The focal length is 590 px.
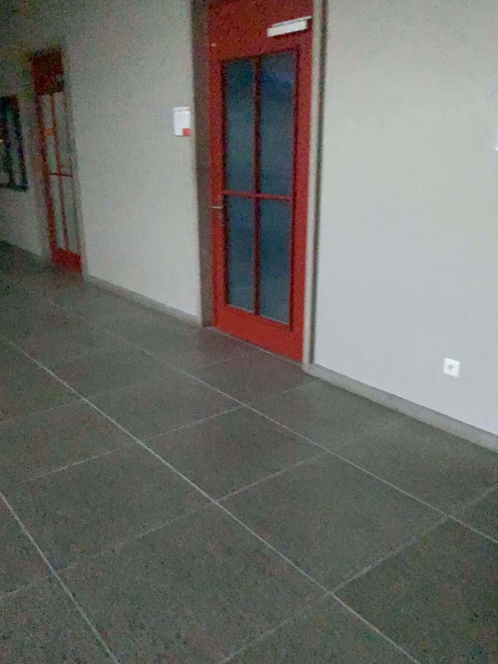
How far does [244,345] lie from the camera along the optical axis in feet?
14.4

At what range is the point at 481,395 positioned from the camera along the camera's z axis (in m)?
2.92

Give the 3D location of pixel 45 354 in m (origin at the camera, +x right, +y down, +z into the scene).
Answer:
(-1.45, 0.16, 4.17)

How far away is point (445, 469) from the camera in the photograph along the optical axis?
2.71m

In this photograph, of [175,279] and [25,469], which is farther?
[175,279]

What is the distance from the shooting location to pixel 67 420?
3.20 metres

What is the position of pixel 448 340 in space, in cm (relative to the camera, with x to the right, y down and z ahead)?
(103, 4, 302)

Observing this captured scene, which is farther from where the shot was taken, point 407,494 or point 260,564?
point 407,494

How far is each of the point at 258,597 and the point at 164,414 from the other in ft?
4.84

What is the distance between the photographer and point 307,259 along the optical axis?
3731 millimetres

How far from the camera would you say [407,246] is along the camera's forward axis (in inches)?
122

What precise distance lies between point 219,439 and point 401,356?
1126mm

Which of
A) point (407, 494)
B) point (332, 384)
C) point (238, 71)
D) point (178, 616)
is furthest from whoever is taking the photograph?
point (238, 71)

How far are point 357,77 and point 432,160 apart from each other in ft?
2.18

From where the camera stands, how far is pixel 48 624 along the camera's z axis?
72.8 inches

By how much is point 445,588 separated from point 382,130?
7.30ft

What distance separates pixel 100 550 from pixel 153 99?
3738 millimetres

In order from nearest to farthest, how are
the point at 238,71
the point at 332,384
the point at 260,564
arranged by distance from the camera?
the point at 260,564, the point at 332,384, the point at 238,71

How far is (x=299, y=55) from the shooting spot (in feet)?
11.6

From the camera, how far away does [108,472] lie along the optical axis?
8.86 feet

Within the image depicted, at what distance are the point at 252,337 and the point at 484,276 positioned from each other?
198 cm

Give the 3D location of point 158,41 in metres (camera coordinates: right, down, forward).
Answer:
(-0.71, -2.27, 4.58)

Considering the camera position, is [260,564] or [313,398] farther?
[313,398]
